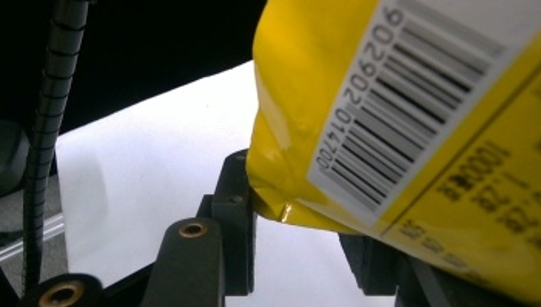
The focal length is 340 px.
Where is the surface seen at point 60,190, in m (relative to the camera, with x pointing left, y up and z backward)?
(0.195, -0.034, -0.308)

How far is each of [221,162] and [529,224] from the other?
266 millimetres

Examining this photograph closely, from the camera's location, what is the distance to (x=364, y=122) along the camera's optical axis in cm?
5.6

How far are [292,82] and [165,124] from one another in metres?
0.314

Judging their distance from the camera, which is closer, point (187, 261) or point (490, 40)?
point (490, 40)

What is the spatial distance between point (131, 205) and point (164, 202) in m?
0.029

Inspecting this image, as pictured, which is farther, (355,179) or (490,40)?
(355,179)

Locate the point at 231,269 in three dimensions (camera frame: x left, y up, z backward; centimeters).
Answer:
(1.0, -2.9, -8.2)

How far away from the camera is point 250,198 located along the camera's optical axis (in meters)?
0.086

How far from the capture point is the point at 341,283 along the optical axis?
0.209 m

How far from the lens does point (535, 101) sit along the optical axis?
4.0 cm

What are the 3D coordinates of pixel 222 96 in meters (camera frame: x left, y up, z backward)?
(0.054, 0.064, -0.378)

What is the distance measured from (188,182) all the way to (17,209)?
1277 millimetres

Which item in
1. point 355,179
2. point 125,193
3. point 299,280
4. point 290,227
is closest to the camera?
point 355,179

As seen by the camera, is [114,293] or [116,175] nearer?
[114,293]

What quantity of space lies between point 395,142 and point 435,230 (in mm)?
17

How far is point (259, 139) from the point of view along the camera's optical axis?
8.1 cm

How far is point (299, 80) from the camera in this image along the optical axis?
0.063m

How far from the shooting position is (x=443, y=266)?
61mm

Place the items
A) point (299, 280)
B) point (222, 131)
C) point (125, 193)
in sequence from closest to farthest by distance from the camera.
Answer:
point (299, 280), point (125, 193), point (222, 131)

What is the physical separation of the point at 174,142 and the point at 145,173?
4.3 cm

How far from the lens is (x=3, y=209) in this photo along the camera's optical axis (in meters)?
1.230

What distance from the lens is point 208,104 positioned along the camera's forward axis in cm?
37.0
